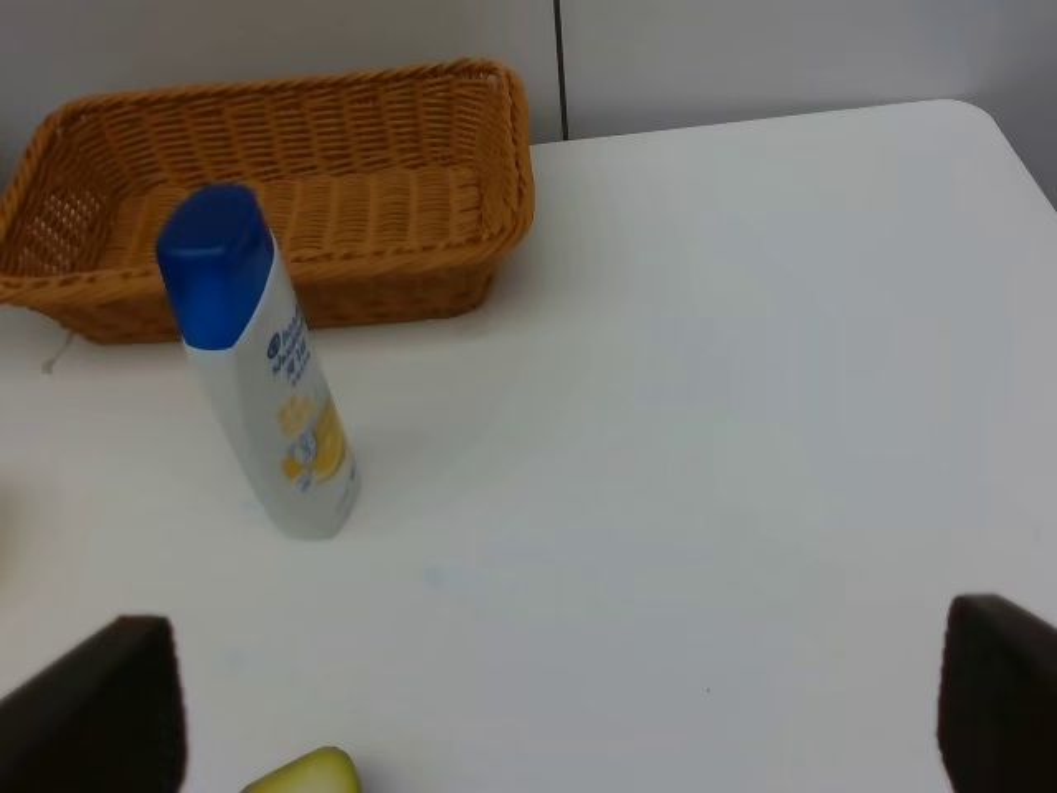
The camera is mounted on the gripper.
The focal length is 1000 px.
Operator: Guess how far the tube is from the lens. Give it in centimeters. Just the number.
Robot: 39.2
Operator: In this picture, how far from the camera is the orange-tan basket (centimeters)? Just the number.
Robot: 68.7
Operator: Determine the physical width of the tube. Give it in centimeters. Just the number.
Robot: 4.5
